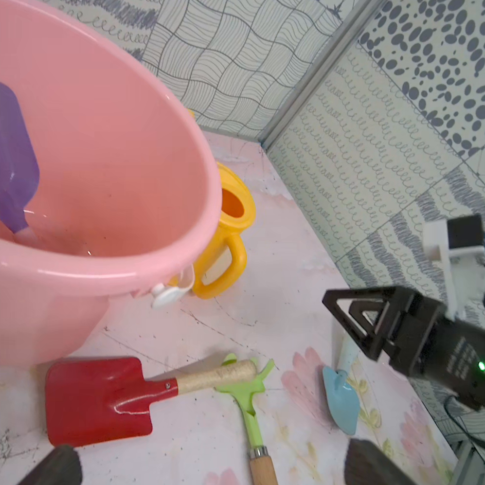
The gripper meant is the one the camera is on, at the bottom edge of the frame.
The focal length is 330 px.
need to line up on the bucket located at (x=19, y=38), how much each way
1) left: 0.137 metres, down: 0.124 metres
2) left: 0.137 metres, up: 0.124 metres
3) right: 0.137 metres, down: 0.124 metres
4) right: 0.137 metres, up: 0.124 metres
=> 2
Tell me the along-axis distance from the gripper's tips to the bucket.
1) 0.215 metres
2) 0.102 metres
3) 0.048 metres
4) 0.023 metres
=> 1
